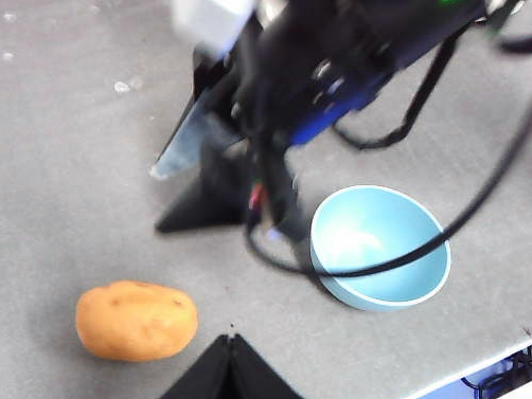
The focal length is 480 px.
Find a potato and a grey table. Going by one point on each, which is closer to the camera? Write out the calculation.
Potato: at (138, 320), depth ≈ 35.0 cm
Grey table: at (11, 158), depth ≈ 48.1 cm
Depths: 35.0 < 48.1
Closer: potato
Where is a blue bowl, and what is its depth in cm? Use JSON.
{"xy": [379, 247], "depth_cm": 46.1}
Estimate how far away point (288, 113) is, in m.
0.26
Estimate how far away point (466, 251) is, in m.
0.48
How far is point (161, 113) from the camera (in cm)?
53.1
